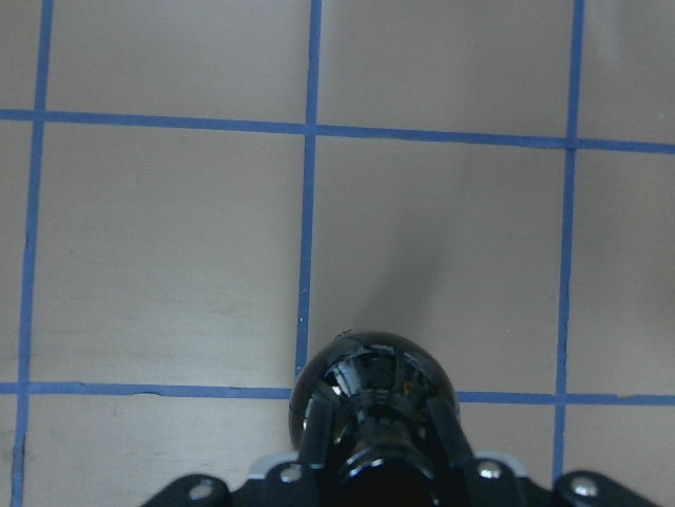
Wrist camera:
Input: Checking: how far is point 113,117 from my camera right now?
A. 0.27 metres B. 1.18 metres C. 0.44 metres D. 0.72 metres
Output: C.
Input: Nearer to camera: point 657,394, or point 493,484?
A. point 493,484 B. point 657,394
Output: A.
Input: I'd like the distance from the camera to point 71,76.
A. 1.52 metres B. 0.44 metres C. 0.23 metres D. 0.81 metres
Output: B.
Input: If you stretched a string from point 180,286 straight to point 338,183, how long would it be?
A. 0.17 metres B. 0.09 metres
Output: A.
Input: distance camera point 204,294
A. 0.23 metres B. 0.83 metres C. 0.12 metres D. 0.44 metres
Output: D.
Input: Please report the distance between the lens and point 180,286.
A. 0.29 metres B. 0.44 metres
Output: B.
